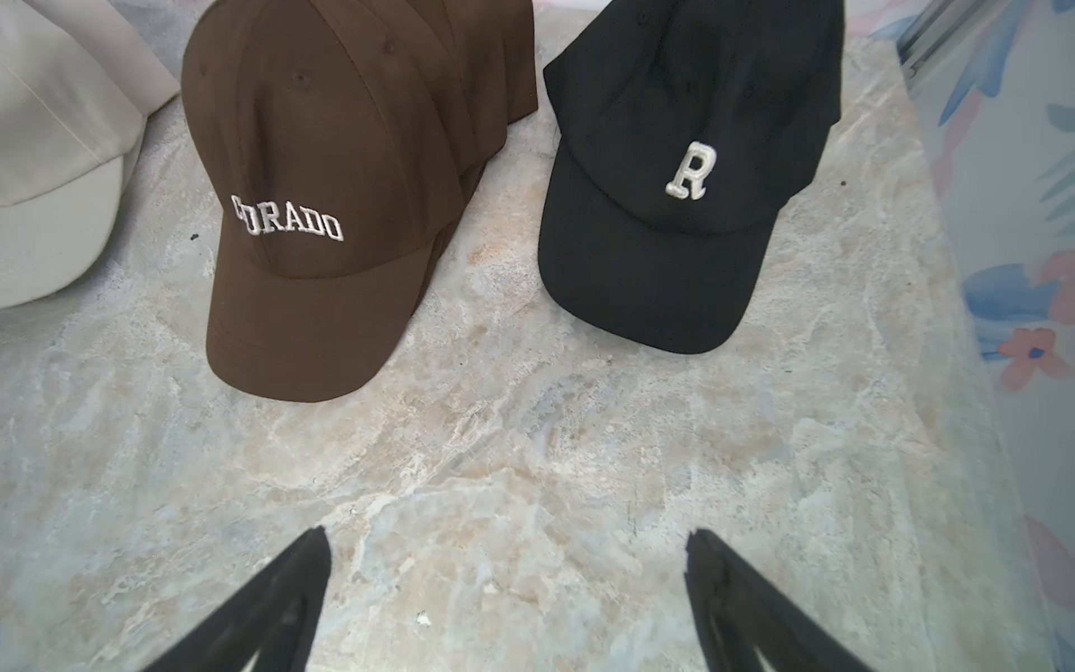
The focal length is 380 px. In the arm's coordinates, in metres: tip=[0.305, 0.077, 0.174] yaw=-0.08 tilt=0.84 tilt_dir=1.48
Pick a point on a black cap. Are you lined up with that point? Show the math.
Black cap: at (696, 89)
Going straight down, the gripper lands at: (512, 517)
Error right in the picture ≈ 0.115 m
Error up in the picture ≈ 0.236 m
Picture right, in the arm's axes = (cos(yaw), sin(yaw)) = (cos(-0.08), sin(-0.08)) = (0.997, -0.080)
Picture up, in the arm's axes = (-sin(yaw), cos(yaw)) = (0.080, 0.997)
Move = error right · picture right + error up · picture up = 0.115 · (0.997, -0.080) + 0.236 · (0.080, 0.997) = (0.134, 0.226) m
Target = tip + move = (0.305, 0.077) + (0.134, 0.226) = (0.439, 0.303) m
Distance to move = √(0.134² + 0.226²) = 0.263 m
Lined up (within 0.02 m)? 0.263 ≥ 0.02, so no
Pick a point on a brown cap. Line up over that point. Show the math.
Brown cap: at (330, 103)
Going straight down, the gripper lands at: (512, 517)
Error right in the picture ≈ -0.096 m
Error up in the picture ≈ 0.189 m
Picture right, in the arm's axes = (cos(yaw), sin(yaw)) = (cos(-0.08), sin(-0.08)) = (0.997, -0.080)
Picture up, in the arm's axes = (-sin(yaw), cos(yaw)) = (0.080, 0.997)
Move = error right · picture right + error up · picture up = -0.096 · (0.997, -0.080) + 0.189 · (0.080, 0.997) = (-0.081, 0.196) m
Target = tip + move = (0.305, 0.077) + (-0.081, 0.196) = (0.224, 0.273) m
Distance to move = √((-0.081)² + 0.196²) = 0.212 m
Lined up already (within 0.02 m)? 0.212 ≥ 0.02, so no
